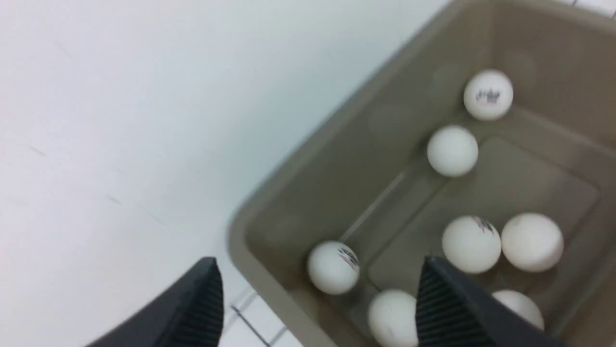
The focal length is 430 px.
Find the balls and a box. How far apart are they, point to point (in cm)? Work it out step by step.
Balls: at (452, 151), depth ≈ 35.0 cm
Box: at (269, 212), depth ≈ 30.9 cm
Gap across the image ≈ 15.1 cm
Depth gap = 35.0 − 30.9 = 4.1 cm
Straight-line distance = √(gap across the image² + depth gap²) = √(15.1² + 4.1²) = 15.6 cm
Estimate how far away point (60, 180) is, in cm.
22.0
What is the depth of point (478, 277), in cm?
32.6
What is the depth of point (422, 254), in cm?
34.4
